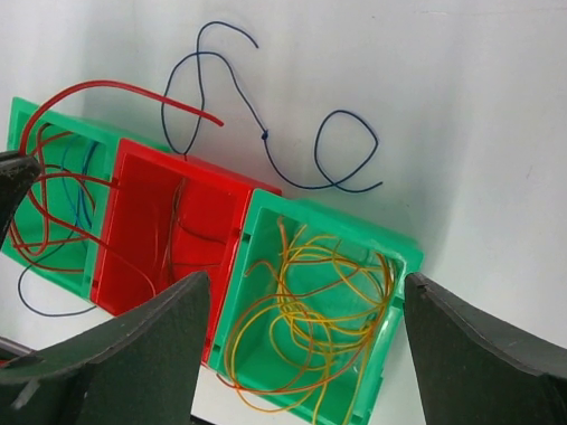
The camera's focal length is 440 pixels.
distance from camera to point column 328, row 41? 0.354 meters
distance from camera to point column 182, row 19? 0.407 meters
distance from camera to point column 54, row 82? 0.477 meters
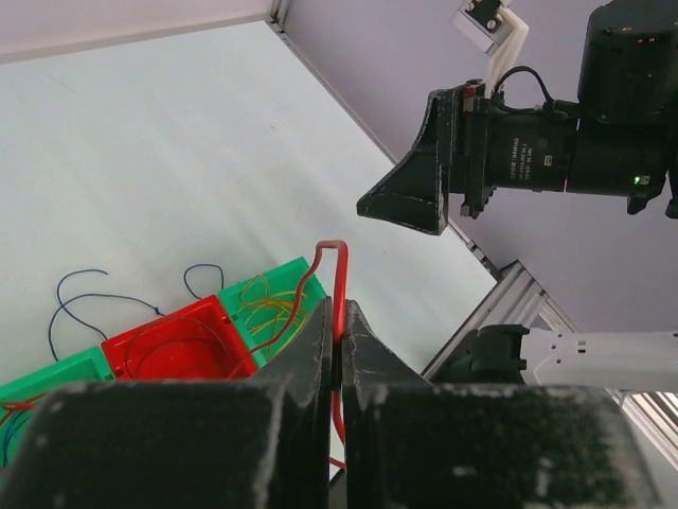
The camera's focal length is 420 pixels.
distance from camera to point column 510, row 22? 0.273 meters
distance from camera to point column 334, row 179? 0.722 meters
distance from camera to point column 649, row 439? 0.715 meters
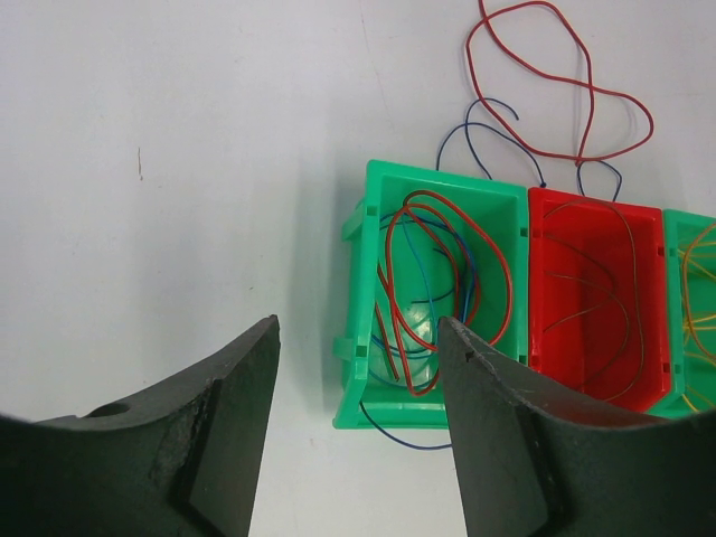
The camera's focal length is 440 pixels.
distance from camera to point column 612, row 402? 0.358 meters
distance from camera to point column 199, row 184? 0.333 meters
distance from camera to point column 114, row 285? 0.309 meters
